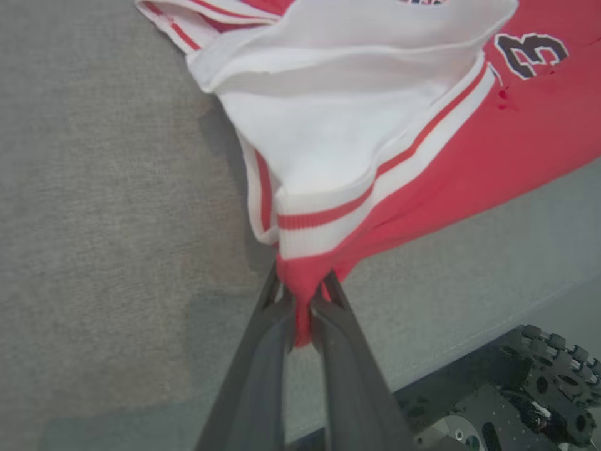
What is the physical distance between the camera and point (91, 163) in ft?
0.443

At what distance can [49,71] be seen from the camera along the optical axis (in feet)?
0.446

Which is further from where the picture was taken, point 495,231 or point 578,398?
point 578,398

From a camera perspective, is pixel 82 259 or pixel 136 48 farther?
pixel 136 48

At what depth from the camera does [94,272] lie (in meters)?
0.129

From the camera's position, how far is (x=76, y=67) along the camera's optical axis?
0.140m

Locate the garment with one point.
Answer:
(535, 137)

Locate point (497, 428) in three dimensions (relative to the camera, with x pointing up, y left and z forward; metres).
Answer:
(-0.306, -0.298, 0.428)

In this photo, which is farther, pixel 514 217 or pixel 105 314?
pixel 514 217

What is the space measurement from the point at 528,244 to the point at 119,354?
0.262 meters

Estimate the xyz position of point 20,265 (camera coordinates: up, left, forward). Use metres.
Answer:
(-0.016, 0.112, 0.121)

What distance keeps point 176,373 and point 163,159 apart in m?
0.097

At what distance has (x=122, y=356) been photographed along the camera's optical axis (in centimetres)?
12.8

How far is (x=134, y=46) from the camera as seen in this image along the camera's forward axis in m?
0.150

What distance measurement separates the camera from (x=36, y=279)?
0.122 meters

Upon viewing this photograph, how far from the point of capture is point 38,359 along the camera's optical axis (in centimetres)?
11.9

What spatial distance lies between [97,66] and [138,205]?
67 millimetres

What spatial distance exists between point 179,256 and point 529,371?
0.560m
